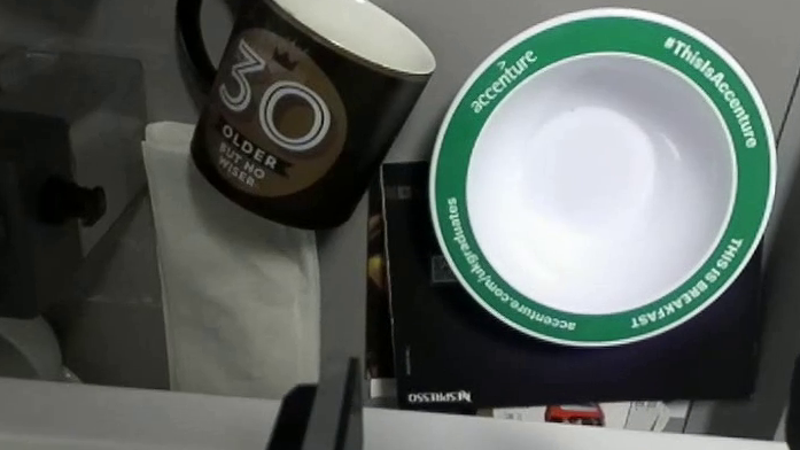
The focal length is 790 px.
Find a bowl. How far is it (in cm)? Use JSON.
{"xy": [603, 157], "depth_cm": 41.4}
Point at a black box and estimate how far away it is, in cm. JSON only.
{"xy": [470, 364], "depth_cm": 46.6}
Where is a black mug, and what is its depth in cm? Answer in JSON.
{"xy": [317, 83], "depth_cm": 32.8}
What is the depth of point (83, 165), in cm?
35.5
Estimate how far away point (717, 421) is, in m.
0.50
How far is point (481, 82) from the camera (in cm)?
37.4
